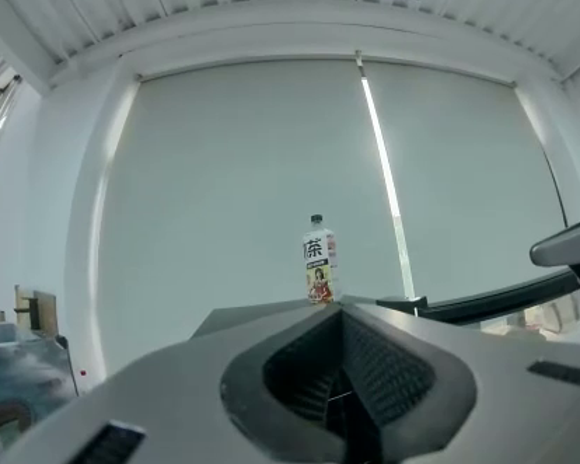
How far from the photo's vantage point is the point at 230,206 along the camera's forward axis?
1156 mm

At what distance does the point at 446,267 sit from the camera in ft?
3.221

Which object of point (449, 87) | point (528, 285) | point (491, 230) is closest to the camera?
point (528, 285)

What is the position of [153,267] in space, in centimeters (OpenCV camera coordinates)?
(-77.3, 21.2, 115.7)

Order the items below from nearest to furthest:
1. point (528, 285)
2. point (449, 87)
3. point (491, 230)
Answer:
point (528, 285) < point (491, 230) < point (449, 87)

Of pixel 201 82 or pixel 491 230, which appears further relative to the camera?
pixel 201 82

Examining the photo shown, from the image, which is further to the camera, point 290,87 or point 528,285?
point 290,87

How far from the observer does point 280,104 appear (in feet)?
4.037

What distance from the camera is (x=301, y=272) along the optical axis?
1066 mm

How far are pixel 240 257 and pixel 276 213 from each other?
0.290 m

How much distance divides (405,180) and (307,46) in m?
1.242

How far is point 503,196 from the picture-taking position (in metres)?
0.979

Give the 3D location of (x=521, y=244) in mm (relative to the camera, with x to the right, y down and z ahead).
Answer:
(1549, 163, 922)

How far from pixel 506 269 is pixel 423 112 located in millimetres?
1228

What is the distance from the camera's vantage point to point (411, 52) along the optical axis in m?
1.129

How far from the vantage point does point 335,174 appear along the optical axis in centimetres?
112.0

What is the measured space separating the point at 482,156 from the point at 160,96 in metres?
2.469

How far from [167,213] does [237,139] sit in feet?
1.956

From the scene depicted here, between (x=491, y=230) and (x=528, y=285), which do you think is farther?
(x=491, y=230)

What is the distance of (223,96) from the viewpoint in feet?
4.243

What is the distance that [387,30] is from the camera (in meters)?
1.049

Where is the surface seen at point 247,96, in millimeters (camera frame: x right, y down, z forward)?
(-327, -901, 1271)

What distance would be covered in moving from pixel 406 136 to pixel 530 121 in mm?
1560
